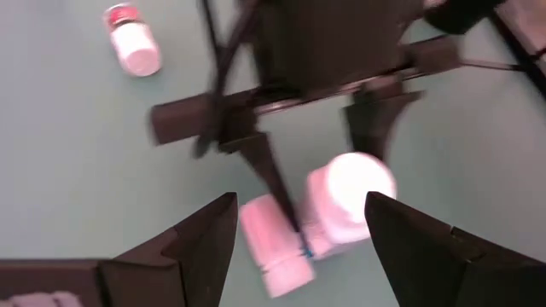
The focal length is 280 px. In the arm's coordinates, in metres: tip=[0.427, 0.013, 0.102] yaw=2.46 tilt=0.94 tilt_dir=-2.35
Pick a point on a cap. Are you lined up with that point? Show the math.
Cap: pixel (291, 274)
Where the gripper would land if lowered vertically: (273, 252)
Offset right in the image ≈ 0.011 m
Offset up in the image ≈ -0.013 m
Image right, in the arm's axes = (cos(yaw), sin(yaw)) = (cos(2.46), sin(2.46)) = (-0.777, 0.630)
Image up, in the arm's axes = (-sin(yaw), cos(yaw)) = (-0.630, -0.777)
Move = offset right × image right + offset up × image up = 0.011 × (-0.777, 0.630) + (-0.013) × (-0.630, -0.777) = (0.000, 0.017) m
New position = tip + move = (0.427, 0.013) + (0.000, 0.017) = (0.427, 0.030) m
Distance to move = √(0.000² + 0.017²) = 0.017 m
Lined up (within 0.02 m)? 0.017 < 0.02, so yes
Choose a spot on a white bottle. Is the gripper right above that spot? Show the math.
White bottle: pixel (355, 175)
Where the gripper would land if lowered vertically: (273, 252)
Offset right in the image ≈ 0.039 m
Offset up in the image ≈ 0.030 m
Image right, in the arm's axes = (cos(yaw), sin(yaw)) = (cos(2.46), sin(2.46)) = (-0.777, 0.630)
Image up, in the arm's axes = (-sin(yaw), cos(yaw)) = (-0.630, -0.777)
Move = offset right × image right + offset up × image up = 0.039 × (-0.777, 0.630) + 0.030 × (-0.630, -0.777) = (-0.049, 0.001) m
New position = tip + move = (0.427, 0.013) + (-0.049, 0.001) = (0.378, 0.014) m
Distance to move = √((-0.049)² + 0.001²) = 0.049 m
Lined up (within 0.02 m)? 0.049 ≥ 0.02, so no
